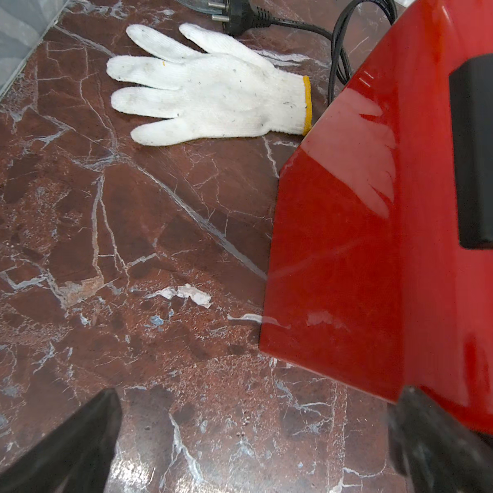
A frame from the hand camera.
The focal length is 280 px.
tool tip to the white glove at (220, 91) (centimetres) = 28.6
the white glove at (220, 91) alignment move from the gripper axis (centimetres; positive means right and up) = -4.0, 9.2
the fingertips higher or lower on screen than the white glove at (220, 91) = lower
